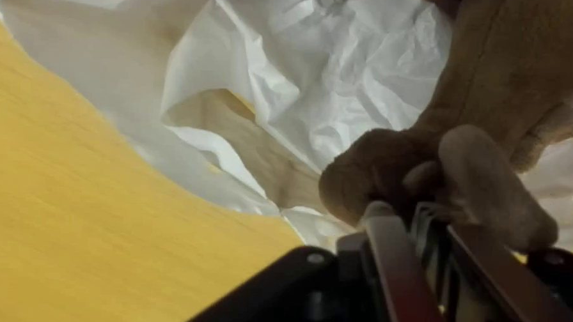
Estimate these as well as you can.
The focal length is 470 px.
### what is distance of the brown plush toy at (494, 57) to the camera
Approximately 0.166 meters.

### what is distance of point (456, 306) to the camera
Approximately 0.125 meters.

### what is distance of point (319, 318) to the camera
Approximately 0.118 meters.

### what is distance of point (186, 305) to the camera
Approximately 0.402 meters.

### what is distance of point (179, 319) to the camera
Approximately 0.413 meters.

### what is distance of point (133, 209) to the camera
Approximately 0.356 meters.

